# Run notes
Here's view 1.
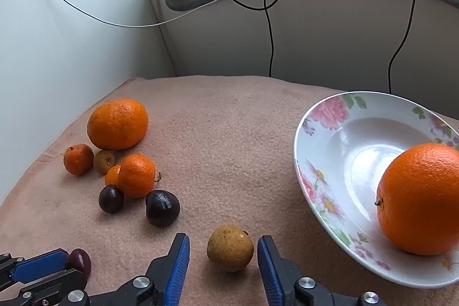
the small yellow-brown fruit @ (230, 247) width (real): 27 millimetres
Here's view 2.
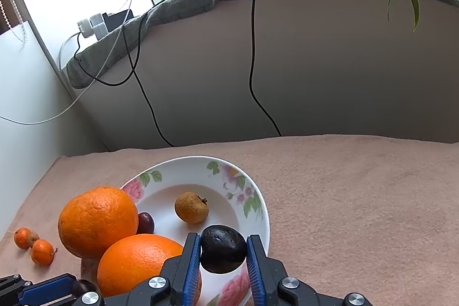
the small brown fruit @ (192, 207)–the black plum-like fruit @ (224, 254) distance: 81 millimetres
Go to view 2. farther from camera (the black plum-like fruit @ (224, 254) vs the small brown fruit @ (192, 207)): The small brown fruit
